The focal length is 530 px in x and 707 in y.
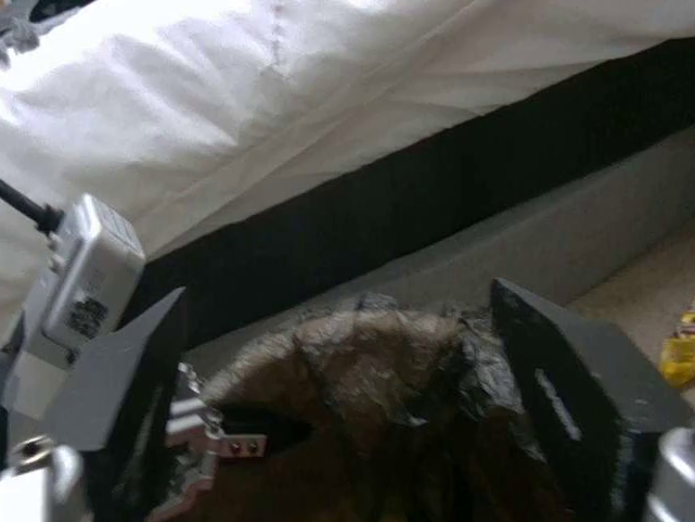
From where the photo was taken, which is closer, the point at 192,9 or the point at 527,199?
the point at 192,9

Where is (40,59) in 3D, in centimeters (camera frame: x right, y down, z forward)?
(-24.6, -12.2, 40.8)

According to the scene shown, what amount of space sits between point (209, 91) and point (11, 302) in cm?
21.8

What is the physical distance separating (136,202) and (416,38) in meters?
0.267

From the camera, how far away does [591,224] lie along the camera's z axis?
98.7cm

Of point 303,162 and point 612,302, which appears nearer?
point 303,162

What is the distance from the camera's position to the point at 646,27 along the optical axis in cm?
61.8

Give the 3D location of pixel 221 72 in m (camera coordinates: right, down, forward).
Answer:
(-0.104, -0.117, 0.435)

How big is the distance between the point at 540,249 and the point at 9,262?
31.87 inches

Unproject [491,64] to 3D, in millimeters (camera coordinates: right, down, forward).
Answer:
(143, -146, 547)

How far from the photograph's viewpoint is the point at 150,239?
45.5 centimetres

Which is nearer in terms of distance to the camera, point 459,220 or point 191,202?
point 191,202

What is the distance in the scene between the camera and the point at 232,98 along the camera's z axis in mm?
439

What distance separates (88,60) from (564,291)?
86.8 centimetres

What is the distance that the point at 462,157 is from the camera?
0.841m

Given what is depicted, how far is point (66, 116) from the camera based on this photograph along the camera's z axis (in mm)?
411

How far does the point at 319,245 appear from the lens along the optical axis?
78.3cm

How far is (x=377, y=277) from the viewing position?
0.837 meters

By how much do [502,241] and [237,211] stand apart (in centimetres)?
53.6

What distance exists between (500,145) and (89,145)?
0.635 meters

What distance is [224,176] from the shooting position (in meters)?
0.457
